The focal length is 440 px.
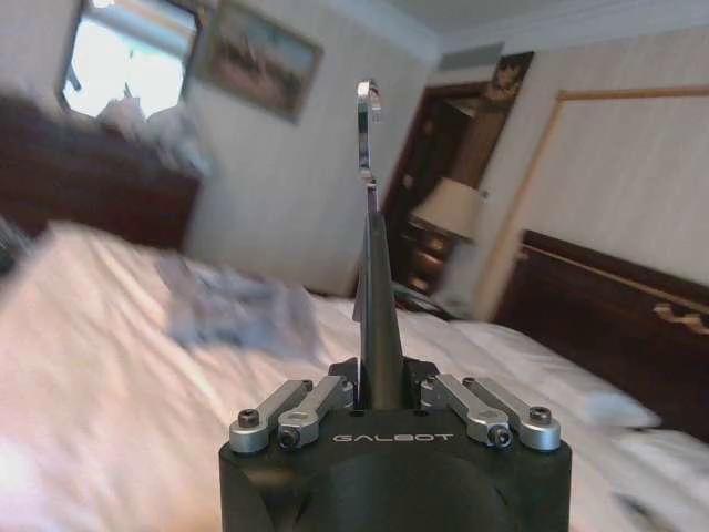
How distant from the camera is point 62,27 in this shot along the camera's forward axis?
8.779ft

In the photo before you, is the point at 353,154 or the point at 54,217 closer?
the point at 54,217

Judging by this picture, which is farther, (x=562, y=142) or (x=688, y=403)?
(x=562, y=142)

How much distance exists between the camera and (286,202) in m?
3.634

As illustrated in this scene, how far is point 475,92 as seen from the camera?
10.534 feet

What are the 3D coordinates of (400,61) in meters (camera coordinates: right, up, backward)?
(0.368, 1.778, -3.666)

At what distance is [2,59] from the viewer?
8.586 feet

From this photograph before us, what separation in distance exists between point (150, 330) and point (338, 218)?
9.718ft

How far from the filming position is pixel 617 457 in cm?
108.9

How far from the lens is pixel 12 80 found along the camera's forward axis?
104.72 inches

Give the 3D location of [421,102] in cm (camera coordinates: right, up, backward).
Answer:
(56.5, 148.2, -380.1)

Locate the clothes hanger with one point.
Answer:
(377, 331)

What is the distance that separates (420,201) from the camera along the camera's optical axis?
3823 mm

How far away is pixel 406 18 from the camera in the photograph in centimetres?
354.5

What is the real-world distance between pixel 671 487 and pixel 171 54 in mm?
3429

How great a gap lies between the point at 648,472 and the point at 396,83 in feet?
11.153

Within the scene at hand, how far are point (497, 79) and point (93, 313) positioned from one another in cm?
290.5

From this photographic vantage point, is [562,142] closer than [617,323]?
No
